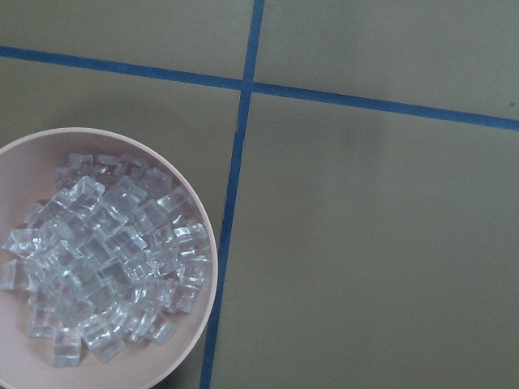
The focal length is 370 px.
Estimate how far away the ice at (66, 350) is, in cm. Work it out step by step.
Real span: about 3.0 cm
Endpoints: (66, 366), (68, 328)
Span in the image = sqrt((68 - 66)^2 + (366 - 328)^2) = 38 px
Distance = focal length * real span / span in the image = 370 * 3.0 / 38 = 29.2 cm
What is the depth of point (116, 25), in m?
0.361
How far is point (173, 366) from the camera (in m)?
0.269
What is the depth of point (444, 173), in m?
0.369
